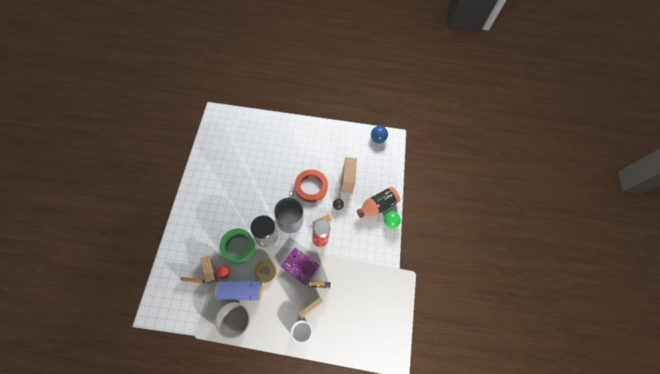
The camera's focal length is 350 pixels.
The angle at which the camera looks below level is 66 deg.
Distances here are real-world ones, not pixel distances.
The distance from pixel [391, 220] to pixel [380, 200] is 0.07 m.
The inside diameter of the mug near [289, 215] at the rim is 0.09 m.
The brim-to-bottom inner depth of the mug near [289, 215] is 0.09 m.
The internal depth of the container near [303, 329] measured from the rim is 0.03 m.
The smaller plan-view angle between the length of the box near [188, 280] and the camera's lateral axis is 6 deg.
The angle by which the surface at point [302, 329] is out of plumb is 90 deg.
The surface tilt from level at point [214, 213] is 0 deg.
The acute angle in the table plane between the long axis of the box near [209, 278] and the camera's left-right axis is 69 deg.
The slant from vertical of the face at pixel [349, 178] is 89 deg.
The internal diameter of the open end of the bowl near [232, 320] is 0.09 m.
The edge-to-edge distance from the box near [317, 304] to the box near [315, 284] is 0.03 m.
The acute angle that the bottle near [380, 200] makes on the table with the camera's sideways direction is 30 deg.
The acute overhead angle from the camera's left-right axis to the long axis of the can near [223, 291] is 0 deg.
